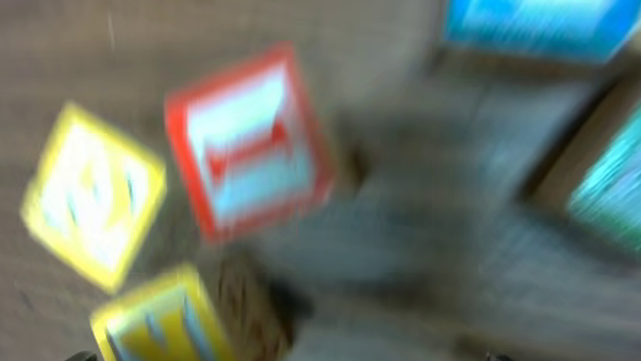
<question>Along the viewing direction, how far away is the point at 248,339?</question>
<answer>4.0 in</answer>
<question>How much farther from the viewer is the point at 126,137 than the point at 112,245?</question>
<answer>1.3 in</answer>
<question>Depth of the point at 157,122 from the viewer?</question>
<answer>5.2 in</answer>
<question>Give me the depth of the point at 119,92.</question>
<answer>5.3 in</answer>
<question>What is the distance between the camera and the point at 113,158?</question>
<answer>4.0 in</answer>
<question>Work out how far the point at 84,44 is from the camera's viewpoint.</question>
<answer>5.4 in</answer>
